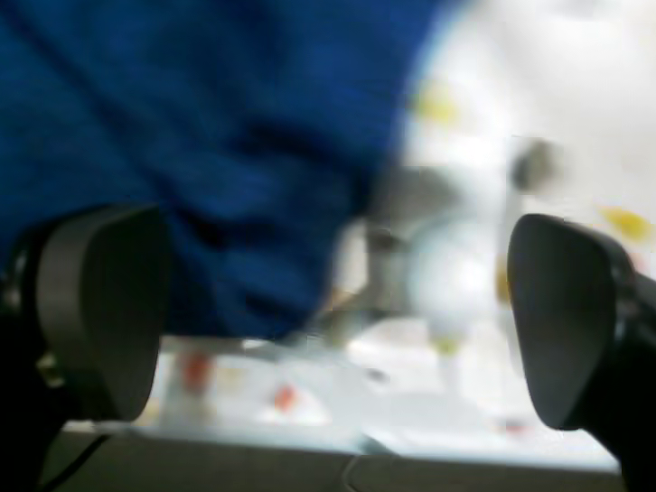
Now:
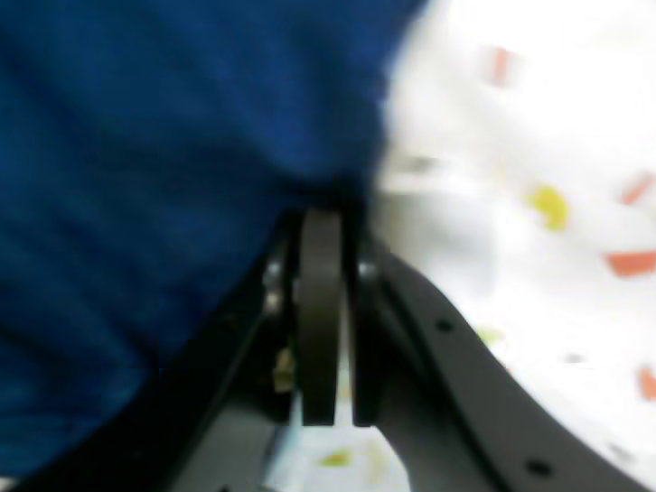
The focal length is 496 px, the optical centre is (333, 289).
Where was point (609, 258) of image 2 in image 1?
out of view
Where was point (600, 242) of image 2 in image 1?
out of view
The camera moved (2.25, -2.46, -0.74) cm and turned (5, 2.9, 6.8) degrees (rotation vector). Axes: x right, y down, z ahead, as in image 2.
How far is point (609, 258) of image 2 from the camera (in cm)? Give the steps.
Same point in image 1: out of view, so can't triangulate
Depth by eye ≈ 11.8 cm
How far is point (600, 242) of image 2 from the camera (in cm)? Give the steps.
Same point in image 1: out of view, so can't triangulate
Depth by eye ≈ 11.7 cm
